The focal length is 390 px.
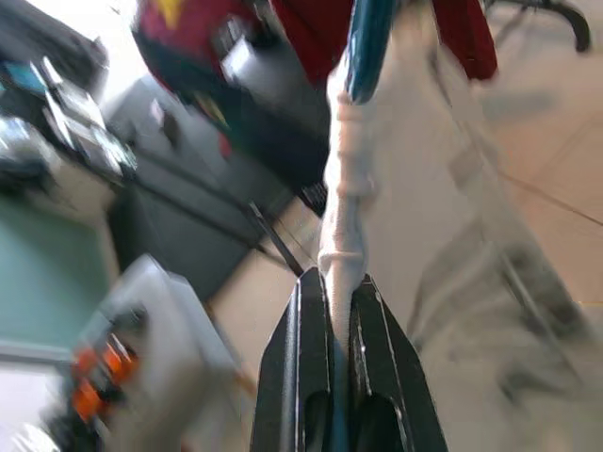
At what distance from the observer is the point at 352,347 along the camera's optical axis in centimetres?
7.4

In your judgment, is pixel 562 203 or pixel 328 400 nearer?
pixel 328 400

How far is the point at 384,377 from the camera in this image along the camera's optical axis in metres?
0.068

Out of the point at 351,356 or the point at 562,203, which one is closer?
the point at 351,356

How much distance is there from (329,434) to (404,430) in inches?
0.49

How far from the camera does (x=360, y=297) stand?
0.275 ft

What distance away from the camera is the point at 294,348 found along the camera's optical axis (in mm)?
71

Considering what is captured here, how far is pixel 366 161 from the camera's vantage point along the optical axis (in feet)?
0.351

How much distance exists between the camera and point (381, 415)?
0.064 m

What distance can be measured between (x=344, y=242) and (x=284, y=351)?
3.4cm

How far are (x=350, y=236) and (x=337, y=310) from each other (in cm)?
2.1

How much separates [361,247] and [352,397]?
3.9cm

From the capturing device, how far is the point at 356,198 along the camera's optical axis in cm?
10.1

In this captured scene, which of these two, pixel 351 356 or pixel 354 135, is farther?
pixel 354 135

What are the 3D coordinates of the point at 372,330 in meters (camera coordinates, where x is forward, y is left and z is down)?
(0.076, -0.014, 0.021)

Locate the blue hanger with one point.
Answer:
[367,42]

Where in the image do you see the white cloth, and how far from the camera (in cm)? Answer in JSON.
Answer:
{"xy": [345, 197], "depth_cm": 10.1}

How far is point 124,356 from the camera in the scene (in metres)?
0.984

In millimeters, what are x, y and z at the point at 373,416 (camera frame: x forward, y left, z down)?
(64, -12, 33)
